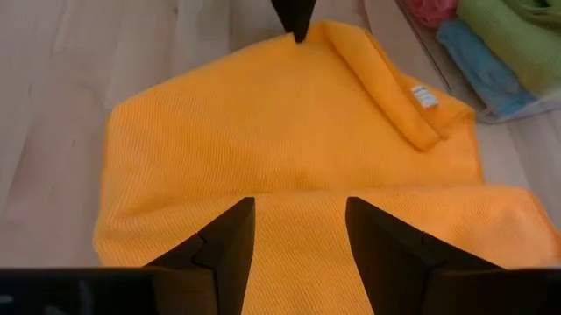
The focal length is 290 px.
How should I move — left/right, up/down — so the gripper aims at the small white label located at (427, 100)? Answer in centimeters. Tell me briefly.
Roughly 11 cm to the right and 2 cm up.

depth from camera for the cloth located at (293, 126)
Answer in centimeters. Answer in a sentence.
The cloth located at (293, 126) sits about 22 cm away.

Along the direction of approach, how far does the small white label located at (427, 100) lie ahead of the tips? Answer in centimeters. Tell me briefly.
Roughly 14 cm ahead of the tips.

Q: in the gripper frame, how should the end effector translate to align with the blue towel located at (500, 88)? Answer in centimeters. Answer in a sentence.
Shift it 18 cm to the right and 3 cm up.

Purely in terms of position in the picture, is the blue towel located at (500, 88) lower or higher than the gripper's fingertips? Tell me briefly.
The blue towel located at (500, 88) is higher in the picture.

